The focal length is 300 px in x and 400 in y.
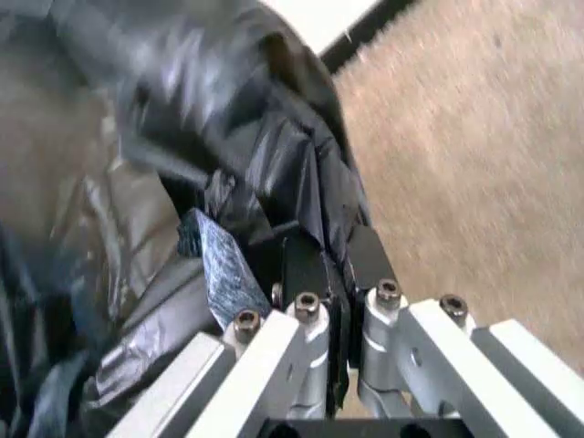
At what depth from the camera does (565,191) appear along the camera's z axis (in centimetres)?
36.4

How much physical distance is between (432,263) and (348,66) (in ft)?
1.103

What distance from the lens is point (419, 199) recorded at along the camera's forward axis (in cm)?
45.9

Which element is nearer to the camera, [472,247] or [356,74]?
[472,247]

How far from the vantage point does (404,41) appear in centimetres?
53.7

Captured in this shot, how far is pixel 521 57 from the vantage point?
427 mm

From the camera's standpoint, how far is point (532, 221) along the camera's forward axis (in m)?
0.375

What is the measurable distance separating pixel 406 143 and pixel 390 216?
0.099 meters

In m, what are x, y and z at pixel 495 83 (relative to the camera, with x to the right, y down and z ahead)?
(0.313, -0.154, 0.439)

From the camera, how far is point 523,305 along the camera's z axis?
1.176 feet

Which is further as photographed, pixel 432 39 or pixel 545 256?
pixel 432 39

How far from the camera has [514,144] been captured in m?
0.406

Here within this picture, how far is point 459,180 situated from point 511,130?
8.4 cm

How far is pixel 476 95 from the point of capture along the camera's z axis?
1.472 ft

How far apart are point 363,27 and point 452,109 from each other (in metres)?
0.204

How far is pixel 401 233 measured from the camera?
1.516ft

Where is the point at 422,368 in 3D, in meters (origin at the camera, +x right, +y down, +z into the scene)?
(0.035, 0.028, 0.075)

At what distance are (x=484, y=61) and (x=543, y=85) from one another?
82 millimetres

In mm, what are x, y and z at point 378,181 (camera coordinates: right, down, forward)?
(155, -50, 505)

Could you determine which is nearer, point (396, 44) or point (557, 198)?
point (557, 198)

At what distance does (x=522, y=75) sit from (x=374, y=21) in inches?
9.91
